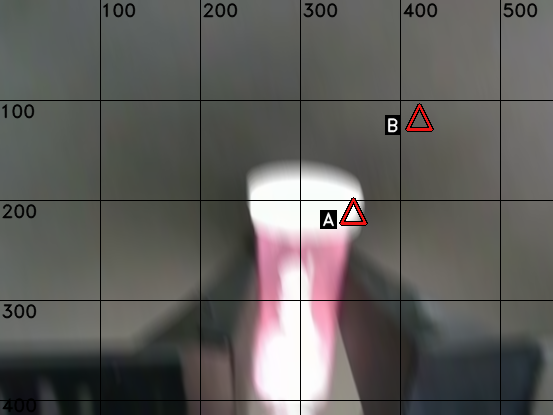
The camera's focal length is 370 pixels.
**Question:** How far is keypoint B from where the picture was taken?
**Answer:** It's roughly 103 mm from the lens.

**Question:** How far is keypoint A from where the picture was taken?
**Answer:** 82 mm from the camera.

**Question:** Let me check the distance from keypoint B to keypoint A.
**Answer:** Looks like 41 mm.

